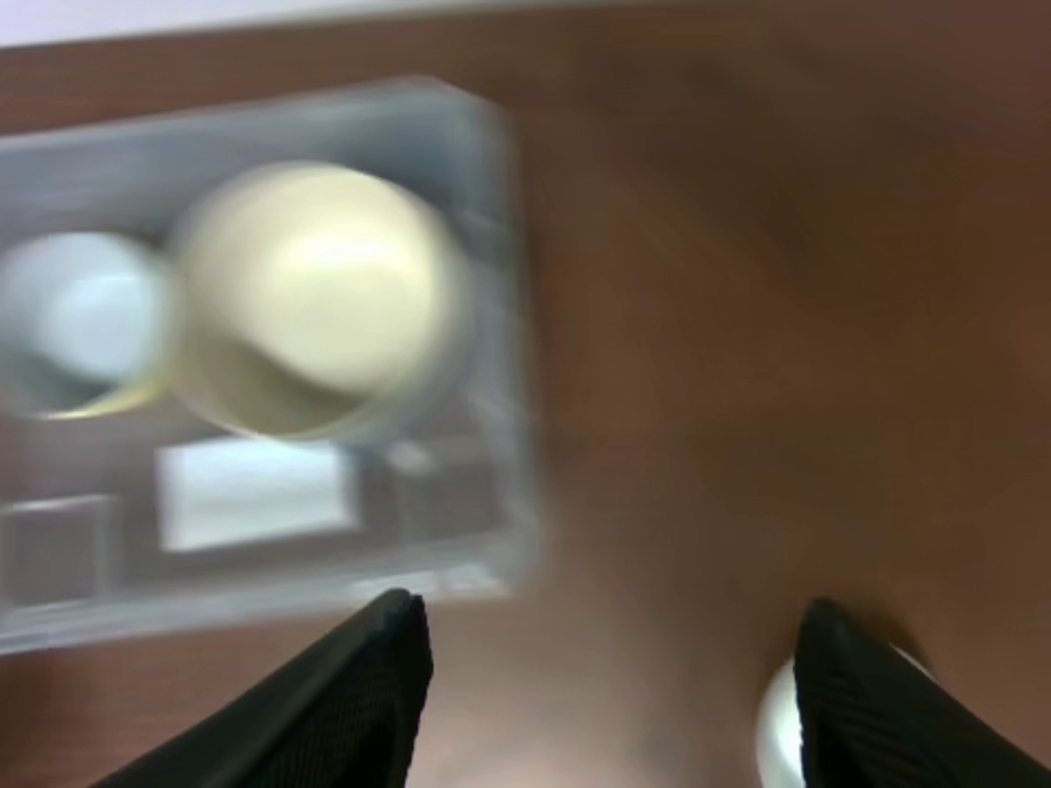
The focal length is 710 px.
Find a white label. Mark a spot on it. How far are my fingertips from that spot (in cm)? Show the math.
Where the fingertips would meet: at (600, 652), depth ≈ 9.5 cm
White label: at (250, 489), depth ≈ 48.3 cm
Forward = object depth - fingertip depth = 48.3 - 9.5 = 38.8 cm
Right of the fingertips ≈ -24.0 cm
Down from the fingertips ≈ 3.2 cm
Total distance = √(forward² + right² + down²) = √(38.8² + (-24.0)² + 3.2²) = 45.7 cm
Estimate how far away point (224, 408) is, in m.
0.402
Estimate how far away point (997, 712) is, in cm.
46.2
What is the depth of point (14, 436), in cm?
49.1
